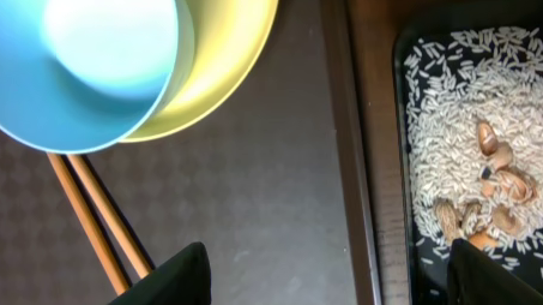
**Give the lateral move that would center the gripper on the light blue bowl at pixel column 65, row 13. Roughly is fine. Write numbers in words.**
Left: six inches

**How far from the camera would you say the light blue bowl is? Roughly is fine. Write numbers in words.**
Nine inches

